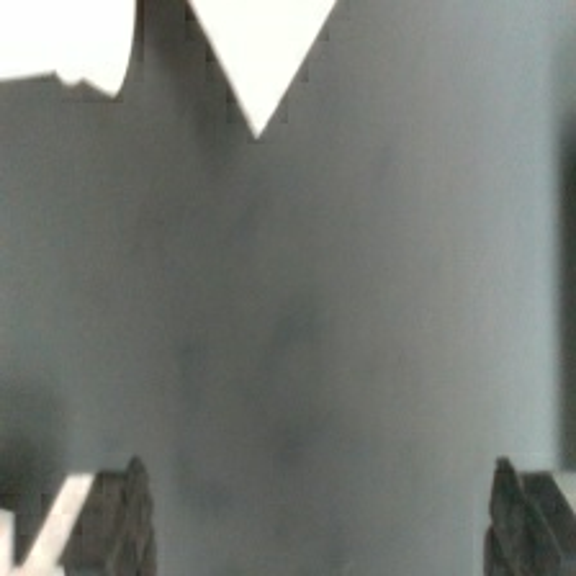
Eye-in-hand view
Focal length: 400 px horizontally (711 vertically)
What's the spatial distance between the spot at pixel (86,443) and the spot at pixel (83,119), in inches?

2.8

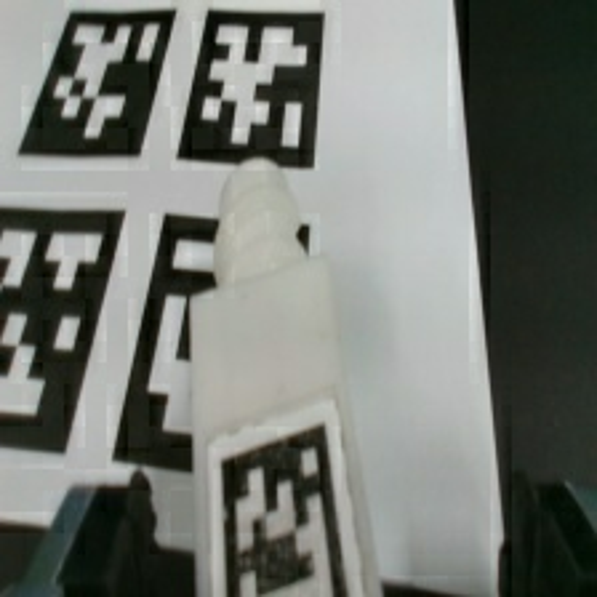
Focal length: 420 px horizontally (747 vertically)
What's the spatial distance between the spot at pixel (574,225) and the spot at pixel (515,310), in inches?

1.1

